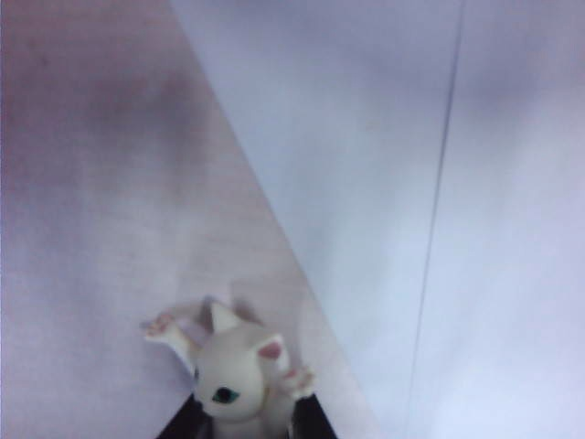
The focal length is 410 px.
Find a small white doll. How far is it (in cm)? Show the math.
Pixel: (249, 389)
Opposite edges: (194, 395), (281, 335)
Span in the image = √((281 - 194)² + (395 - 335)²) = 106 px
True span ≈ 2.1 cm
Depth = focal length × true span / span in the image = 410 × 2.1 / 106 = 8.1 cm
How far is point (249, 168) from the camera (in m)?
0.085
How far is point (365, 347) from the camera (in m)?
0.101
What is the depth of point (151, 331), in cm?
9.2
